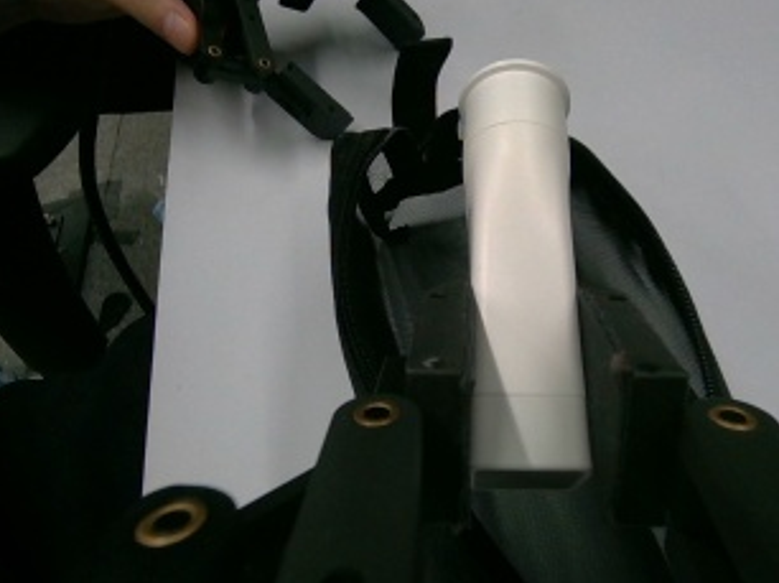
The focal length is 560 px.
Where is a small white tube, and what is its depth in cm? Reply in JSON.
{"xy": [530, 418], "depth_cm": 9.0}
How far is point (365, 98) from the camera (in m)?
0.32
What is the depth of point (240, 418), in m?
0.20
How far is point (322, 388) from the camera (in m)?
0.21
